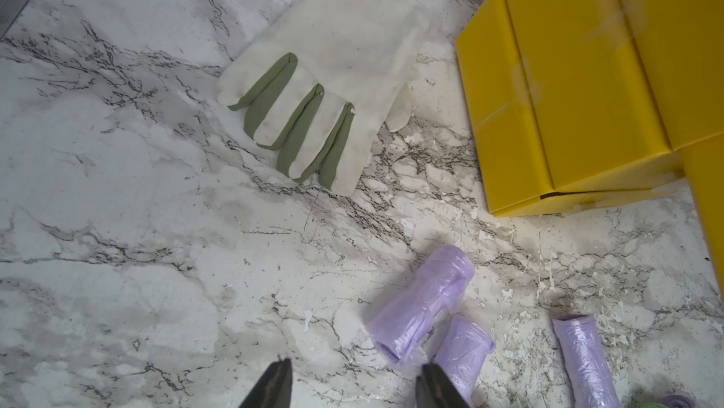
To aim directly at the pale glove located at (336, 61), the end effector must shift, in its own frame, up.
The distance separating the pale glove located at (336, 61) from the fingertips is 26.9 centimeters.
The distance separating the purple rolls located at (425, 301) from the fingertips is 14.5 centimeters.
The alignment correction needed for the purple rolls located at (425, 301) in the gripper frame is 5.9 centimeters to the right and 7.3 centimeters down.
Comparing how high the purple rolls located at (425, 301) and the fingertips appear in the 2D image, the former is higher.
